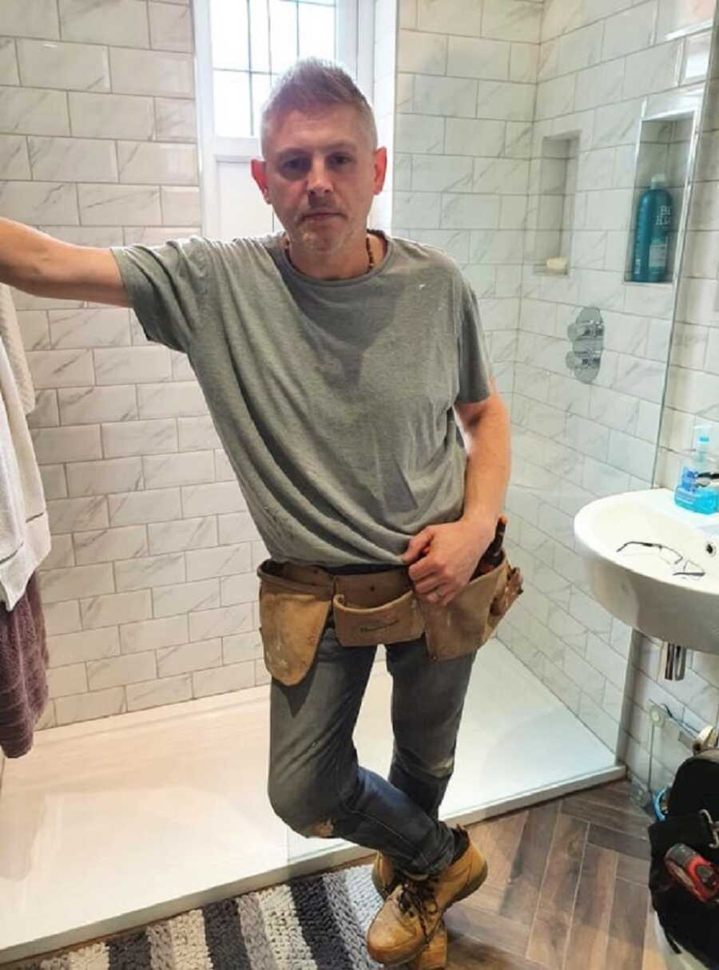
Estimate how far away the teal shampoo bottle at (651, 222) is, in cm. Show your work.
Edges: (657, 176), (646, 283)
Physical size ≈ 26.0 cm
Size in the image = √((657 - 646)² + (283 - 176)²) = 108 px
Focal length ≈ 750 px
Depth = focal length · physical size / size in the image = 750 · 26.0 / 108 = 180.6 cm
